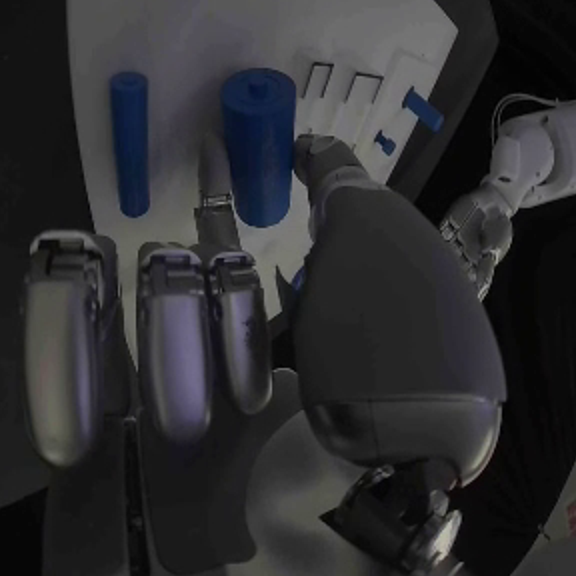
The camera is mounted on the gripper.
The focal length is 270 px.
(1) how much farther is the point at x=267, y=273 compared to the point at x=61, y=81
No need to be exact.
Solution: 20 cm
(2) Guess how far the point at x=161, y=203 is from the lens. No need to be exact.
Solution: 13 cm
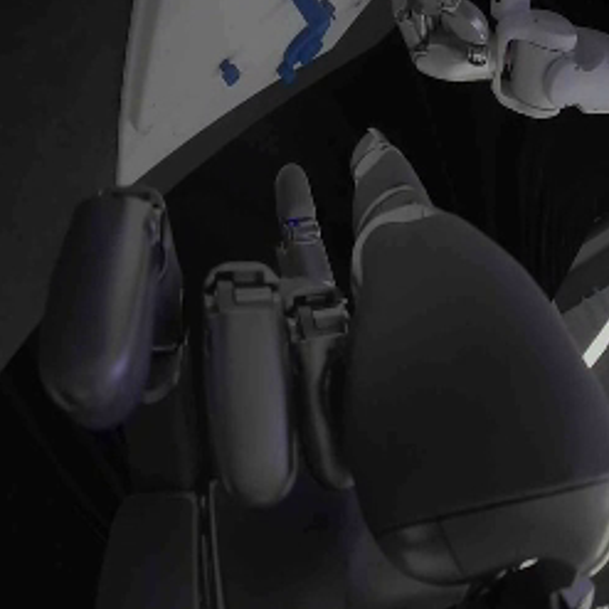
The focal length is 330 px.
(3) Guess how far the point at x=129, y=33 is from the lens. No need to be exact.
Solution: 14 cm
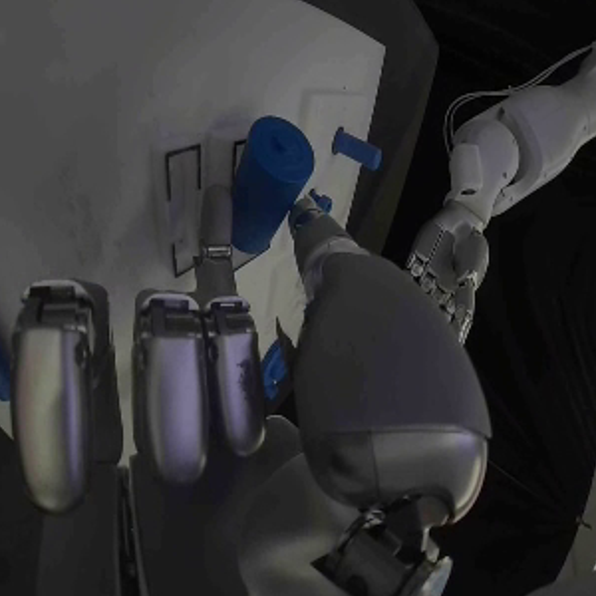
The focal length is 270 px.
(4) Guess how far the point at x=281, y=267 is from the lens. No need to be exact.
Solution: 24 cm
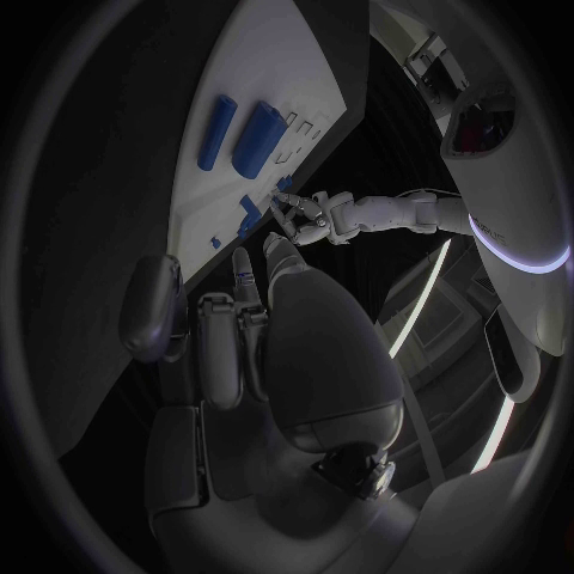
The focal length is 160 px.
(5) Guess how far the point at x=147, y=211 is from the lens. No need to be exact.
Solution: 10 cm
